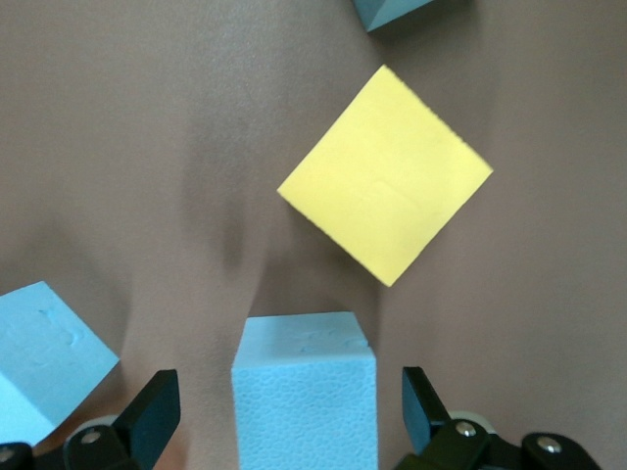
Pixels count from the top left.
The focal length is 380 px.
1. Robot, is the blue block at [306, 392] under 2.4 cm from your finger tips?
Yes
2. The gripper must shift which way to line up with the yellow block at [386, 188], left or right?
Right
